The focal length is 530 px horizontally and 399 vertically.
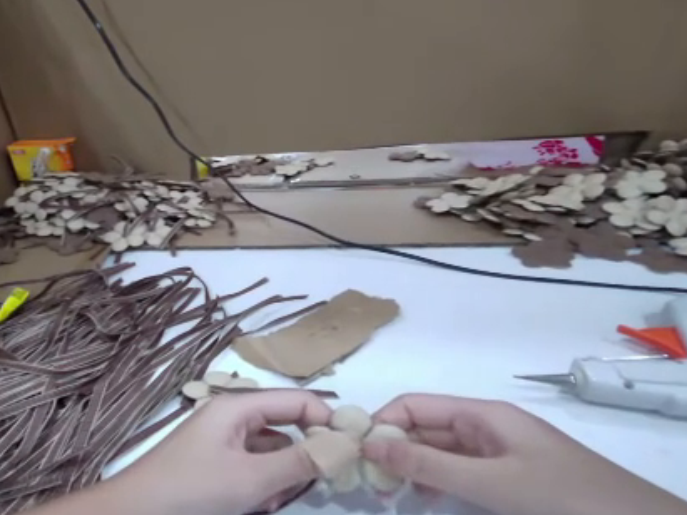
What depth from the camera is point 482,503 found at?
22.4cm

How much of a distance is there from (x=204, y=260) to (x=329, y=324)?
162mm

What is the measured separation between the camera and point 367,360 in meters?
0.367

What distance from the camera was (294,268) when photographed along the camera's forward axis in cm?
47.5

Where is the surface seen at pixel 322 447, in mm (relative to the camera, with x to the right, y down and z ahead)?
(-11, 108, 238)

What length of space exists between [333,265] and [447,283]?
0.093 m

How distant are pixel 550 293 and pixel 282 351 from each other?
8.28 inches

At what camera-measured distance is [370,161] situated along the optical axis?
739 millimetres

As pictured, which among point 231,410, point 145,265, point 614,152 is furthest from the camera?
point 614,152

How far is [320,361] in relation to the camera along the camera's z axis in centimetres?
36.2

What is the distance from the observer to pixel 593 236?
0.519m

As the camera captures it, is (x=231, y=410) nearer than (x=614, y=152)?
Yes

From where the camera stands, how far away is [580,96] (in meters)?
0.615

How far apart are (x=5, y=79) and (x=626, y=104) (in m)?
0.655

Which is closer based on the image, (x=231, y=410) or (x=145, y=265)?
(x=231, y=410)

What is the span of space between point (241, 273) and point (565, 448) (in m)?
0.296

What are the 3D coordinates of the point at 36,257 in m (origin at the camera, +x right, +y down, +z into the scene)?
(-0.304, 0.001, 0.473)

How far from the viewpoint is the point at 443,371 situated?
362 mm

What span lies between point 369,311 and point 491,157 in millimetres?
390

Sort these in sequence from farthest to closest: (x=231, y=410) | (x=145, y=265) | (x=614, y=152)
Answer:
(x=614, y=152) → (x=145, y=265) → (x=231, y=410)

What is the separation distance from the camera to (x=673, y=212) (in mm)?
517

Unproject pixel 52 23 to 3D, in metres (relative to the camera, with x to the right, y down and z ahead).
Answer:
(-0.294, -0.322, 0.478)
